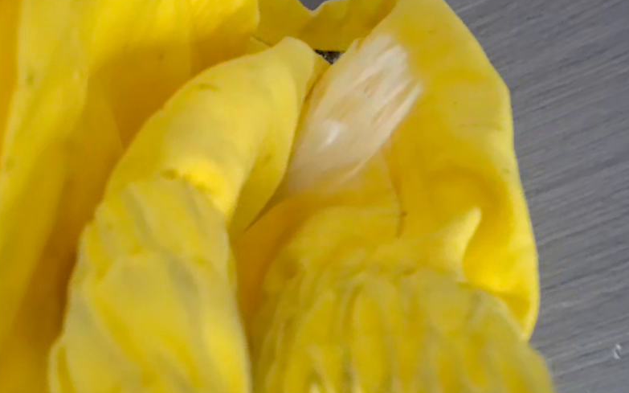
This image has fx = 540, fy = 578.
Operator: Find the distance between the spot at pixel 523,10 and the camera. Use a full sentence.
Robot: The depth of the spot at pixel 523,10 is 12.8 inches.
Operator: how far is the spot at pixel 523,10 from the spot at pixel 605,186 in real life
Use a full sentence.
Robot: The distance of the spot at pixel 605,186 from the spot at pixel 523,10 is about 3.5 inches.
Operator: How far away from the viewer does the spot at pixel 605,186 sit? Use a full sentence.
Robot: Seen from the camera, the spot at pixel 605,186 lies at a depth of 12.0 inches.
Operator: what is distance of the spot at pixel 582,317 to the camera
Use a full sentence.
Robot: As far as I can tell, the spot at pixel 582,317 is 11.5 inches from the camera.
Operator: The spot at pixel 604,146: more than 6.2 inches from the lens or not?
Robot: Yes
